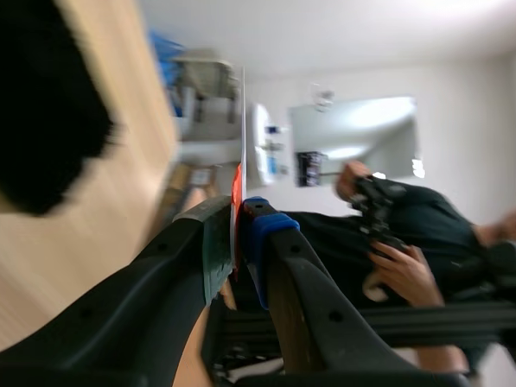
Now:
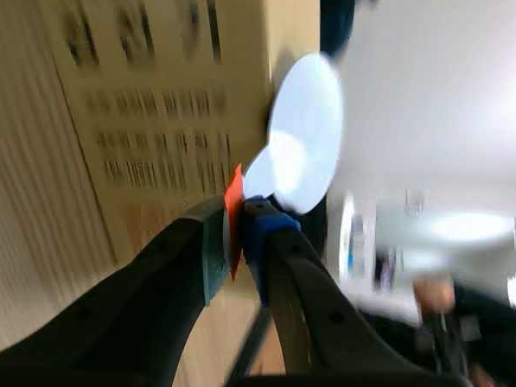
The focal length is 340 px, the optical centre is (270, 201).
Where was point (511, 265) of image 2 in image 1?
[413, 143]
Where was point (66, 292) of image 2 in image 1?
out of view
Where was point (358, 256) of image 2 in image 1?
[279, 162]
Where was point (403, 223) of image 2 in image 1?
[316, 120]
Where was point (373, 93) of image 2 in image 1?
out of view
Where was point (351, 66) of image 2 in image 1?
out of view
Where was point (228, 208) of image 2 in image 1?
moved
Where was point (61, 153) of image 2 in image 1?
out of view
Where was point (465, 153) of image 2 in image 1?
[361, 37]
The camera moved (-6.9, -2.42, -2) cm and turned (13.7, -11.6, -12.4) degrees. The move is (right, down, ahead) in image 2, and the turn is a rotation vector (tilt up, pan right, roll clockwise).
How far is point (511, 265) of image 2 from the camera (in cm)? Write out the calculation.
Match in image 1: (413, 143)
Lens distortion: small
Corrected for the turn = (413, 143) rotated by (-13.7, 11.6, 12.4) degrees = (504, 266)
Shift in x = 504 - 511 = -7 px, too small to triangulate
Depth: about 216.0 cm
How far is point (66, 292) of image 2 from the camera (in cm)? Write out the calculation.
Match in image 1: out of view, so can't triangulate
Depth: about 17.5 cm
